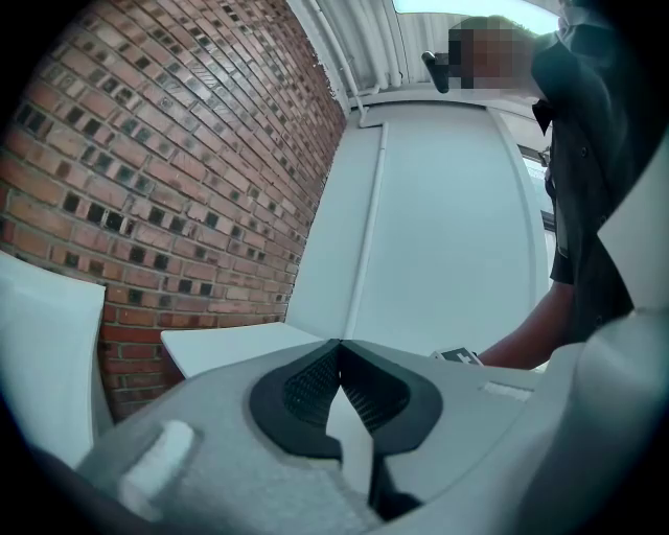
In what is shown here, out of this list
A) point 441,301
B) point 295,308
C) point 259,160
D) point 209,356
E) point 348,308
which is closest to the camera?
point 209,356

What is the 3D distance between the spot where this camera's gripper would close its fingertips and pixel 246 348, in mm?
493

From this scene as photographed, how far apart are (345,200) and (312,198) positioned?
21.0 cm

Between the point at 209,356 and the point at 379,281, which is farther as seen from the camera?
the point at 379,281

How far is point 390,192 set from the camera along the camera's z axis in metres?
0.849

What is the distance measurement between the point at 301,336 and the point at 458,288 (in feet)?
2.502

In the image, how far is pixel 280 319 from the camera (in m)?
0.856

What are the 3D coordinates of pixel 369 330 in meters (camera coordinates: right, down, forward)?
(0.158, 0.330, 0.709)

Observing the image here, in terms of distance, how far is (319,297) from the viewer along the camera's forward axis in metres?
0.845

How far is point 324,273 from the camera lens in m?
0.870

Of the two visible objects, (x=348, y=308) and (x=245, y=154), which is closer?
(x=245, y=154)

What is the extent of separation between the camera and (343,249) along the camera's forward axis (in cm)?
86.7

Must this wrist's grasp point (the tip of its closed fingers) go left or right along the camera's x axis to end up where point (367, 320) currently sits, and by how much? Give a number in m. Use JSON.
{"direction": "right", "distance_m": 0.142}

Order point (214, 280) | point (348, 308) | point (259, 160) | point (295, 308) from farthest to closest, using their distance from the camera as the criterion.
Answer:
point (295, 308), point (348, 308), point (259, 160), point (214, 280)

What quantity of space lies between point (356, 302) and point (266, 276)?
45.8cm

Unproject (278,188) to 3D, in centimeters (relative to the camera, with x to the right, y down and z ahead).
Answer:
(-27.6, -35.1, 68.9)

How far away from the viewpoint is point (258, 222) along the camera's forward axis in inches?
24.76

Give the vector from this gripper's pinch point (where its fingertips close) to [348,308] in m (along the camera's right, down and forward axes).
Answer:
(0.053, 0.183, 0.659)

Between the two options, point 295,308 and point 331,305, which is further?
point 295,308

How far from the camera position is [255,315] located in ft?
2.249

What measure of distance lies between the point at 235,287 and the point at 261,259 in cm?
17.3

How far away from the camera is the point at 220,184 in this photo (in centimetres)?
44.0

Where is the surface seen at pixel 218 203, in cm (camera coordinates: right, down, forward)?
(-40.8, -20.5, 45.5)

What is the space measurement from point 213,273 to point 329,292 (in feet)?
1.797

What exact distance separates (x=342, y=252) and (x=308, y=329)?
466mm

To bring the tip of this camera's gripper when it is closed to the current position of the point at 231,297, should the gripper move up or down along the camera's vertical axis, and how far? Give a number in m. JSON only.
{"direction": "down", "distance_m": 0.090}

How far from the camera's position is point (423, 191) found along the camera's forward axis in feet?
2.545
